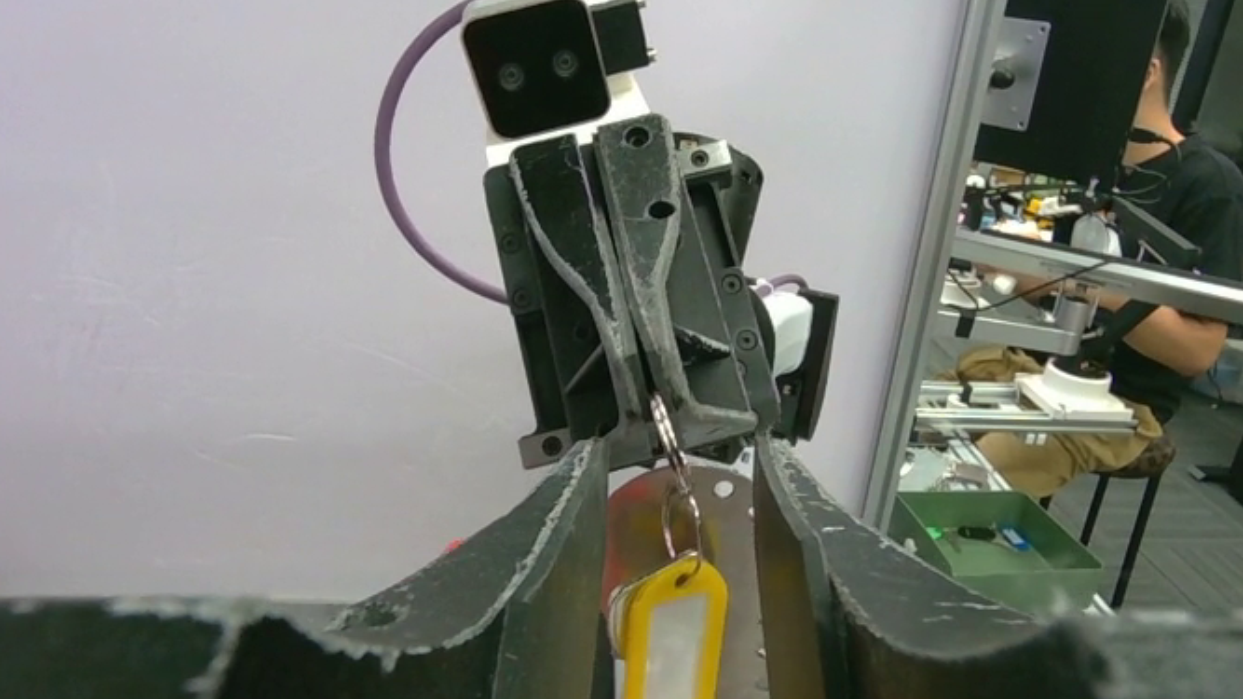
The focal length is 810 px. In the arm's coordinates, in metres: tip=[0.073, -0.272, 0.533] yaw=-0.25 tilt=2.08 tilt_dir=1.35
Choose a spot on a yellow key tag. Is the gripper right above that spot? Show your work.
Yellow key tag: pixel (673, 610)
Spot straight below the gripper: (671, 577)
Offset right in the image: about 0.000 m
Offset up in the image: about -0.002 m
Image right, in the arm's axes = (cos(yaw), sin(yaw)) = (cos(-0.25), sin(-0.25)) = (0.969, -0.247)
Image up, in the arm's axes = (-sin(yaw), cos(yaw)) = (0.247, 0.969)
Move = offset right * image right + offset up * image up = 0.000 * (0.969, -0.247) + (-0.002) * (0.247, 0.969) = (0.000, -0.002) m
Target = tip + move = (0.073, -0.272) + (0.000, -0.002) = (0.073, -0.274) m
Length of the move = sqrt(0.000^2 + (-0.002)^2) = 0.002 m
Lined up (within 0.02 m)? 0.002 < 0.02, so yes
